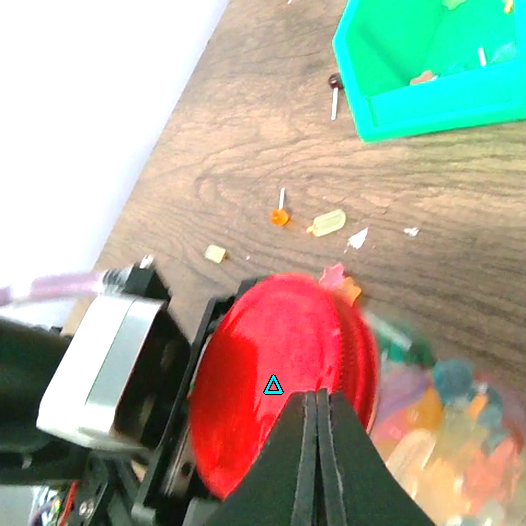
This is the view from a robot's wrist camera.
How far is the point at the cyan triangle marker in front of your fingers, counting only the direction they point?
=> 3 cm
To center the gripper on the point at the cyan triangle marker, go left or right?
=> Left
